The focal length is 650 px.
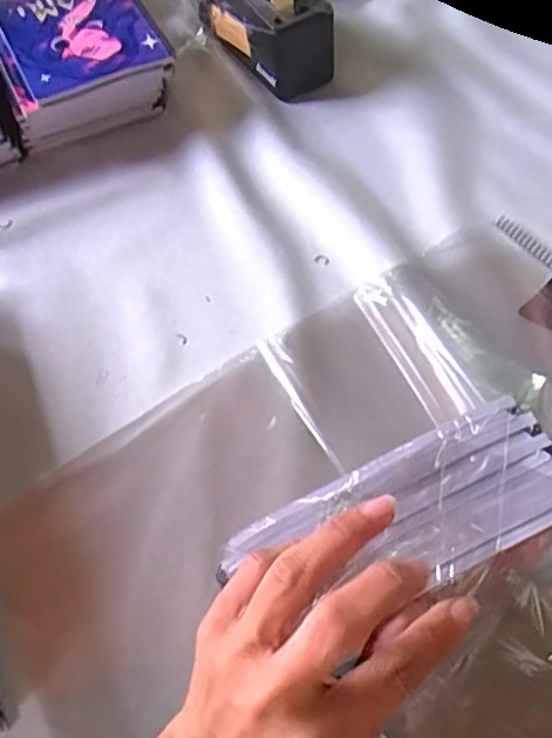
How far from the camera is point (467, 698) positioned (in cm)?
42.3

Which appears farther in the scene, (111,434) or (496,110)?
(496,110)

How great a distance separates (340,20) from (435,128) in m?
0.21

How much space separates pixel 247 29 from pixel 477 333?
431 mm

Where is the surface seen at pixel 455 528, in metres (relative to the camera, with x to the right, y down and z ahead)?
(0.076, 0.067, 0.276)

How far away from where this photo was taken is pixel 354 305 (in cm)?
57.3

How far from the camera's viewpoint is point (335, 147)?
0.69 meters

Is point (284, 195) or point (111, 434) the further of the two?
point (284, 195)

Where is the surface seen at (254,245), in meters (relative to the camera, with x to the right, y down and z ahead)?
(-0.020, -0.118, 0.621)

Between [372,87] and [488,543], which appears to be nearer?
[488,543]

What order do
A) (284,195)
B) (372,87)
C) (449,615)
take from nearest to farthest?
(449,615) → (284,195) → (372,87)

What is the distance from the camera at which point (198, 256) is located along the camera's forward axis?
62.6 centimetres

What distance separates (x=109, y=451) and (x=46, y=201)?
0.30 m

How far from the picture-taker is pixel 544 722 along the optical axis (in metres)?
0.43

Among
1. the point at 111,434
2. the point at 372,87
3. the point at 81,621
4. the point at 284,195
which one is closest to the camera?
the point at 81,621

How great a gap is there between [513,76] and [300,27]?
9.81 inches

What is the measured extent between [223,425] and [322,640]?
12.91 inches

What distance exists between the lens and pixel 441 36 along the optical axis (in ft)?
2.50

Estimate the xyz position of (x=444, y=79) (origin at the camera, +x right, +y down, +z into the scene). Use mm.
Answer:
(194, -333, 728)

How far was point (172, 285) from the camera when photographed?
0.61 meters

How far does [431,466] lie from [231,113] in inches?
21.53

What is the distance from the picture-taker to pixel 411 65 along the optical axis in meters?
0.74

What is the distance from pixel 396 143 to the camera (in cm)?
68.3
